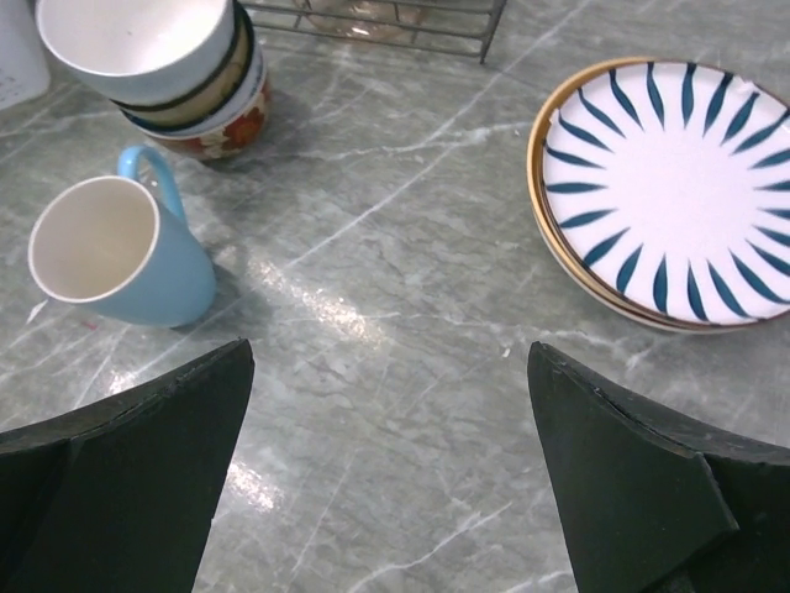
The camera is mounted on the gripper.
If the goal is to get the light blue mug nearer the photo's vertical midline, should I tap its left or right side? left
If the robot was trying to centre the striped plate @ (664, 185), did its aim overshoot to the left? yes
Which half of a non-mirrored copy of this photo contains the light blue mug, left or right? left
